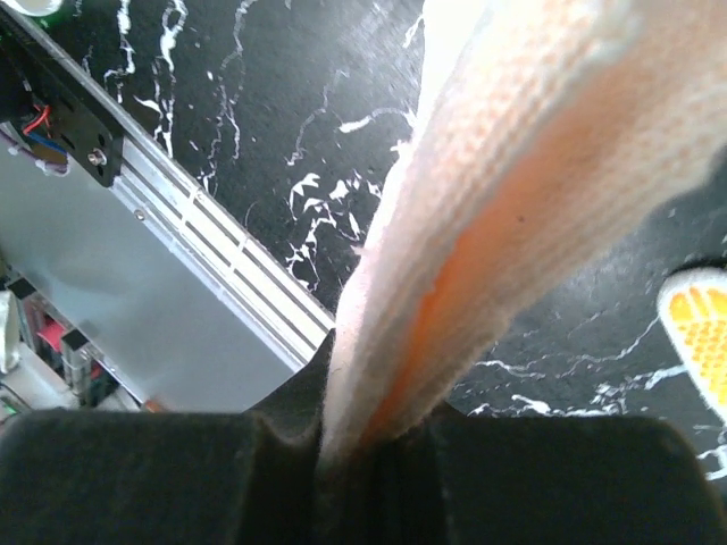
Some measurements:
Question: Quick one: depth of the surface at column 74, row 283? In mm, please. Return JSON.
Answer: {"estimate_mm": 565}

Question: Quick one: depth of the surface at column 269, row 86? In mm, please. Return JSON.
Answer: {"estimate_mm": 220}

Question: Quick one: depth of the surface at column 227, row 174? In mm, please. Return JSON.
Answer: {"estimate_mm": 277}

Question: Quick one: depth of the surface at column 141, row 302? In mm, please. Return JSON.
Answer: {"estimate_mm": 475}

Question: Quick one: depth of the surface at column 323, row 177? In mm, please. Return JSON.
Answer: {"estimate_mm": 236}

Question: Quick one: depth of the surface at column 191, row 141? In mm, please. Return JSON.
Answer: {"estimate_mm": 277}

